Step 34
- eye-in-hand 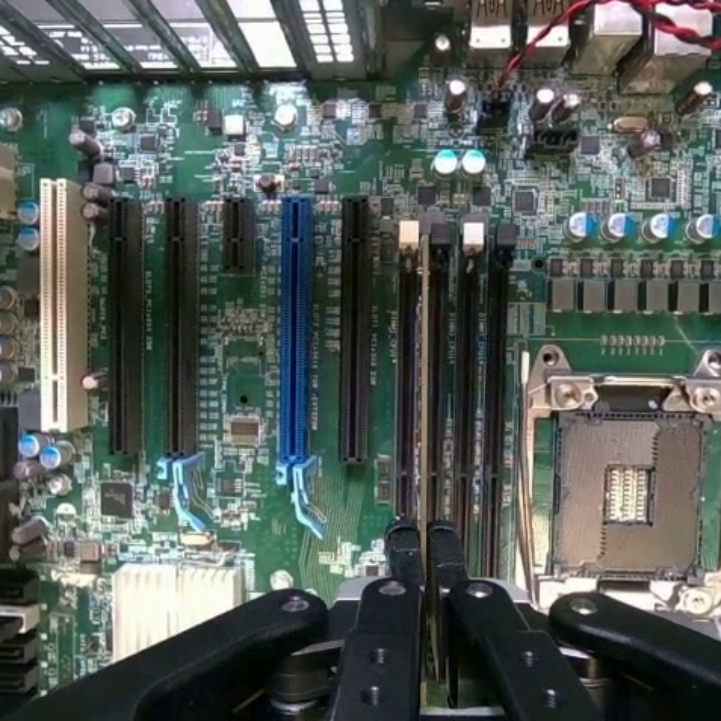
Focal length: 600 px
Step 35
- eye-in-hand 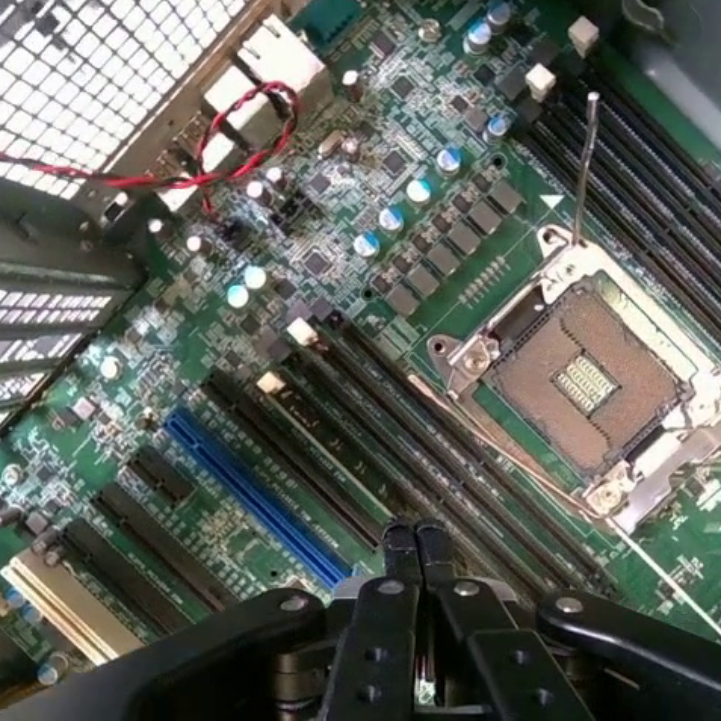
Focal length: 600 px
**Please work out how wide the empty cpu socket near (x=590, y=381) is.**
approx. 5.8 cm

